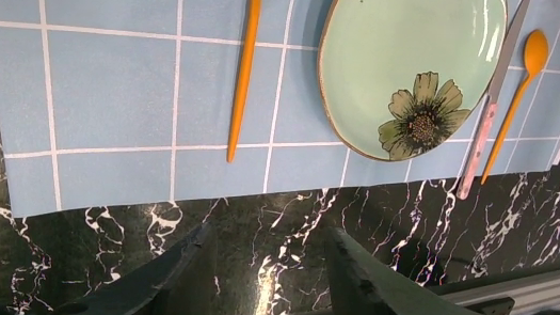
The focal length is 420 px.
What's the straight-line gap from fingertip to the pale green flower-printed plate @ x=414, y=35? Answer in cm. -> 28.3 cm.
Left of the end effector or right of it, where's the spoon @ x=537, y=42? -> Right.
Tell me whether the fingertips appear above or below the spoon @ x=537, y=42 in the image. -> Below.
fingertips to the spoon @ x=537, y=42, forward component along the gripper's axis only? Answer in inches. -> 12.3 in.
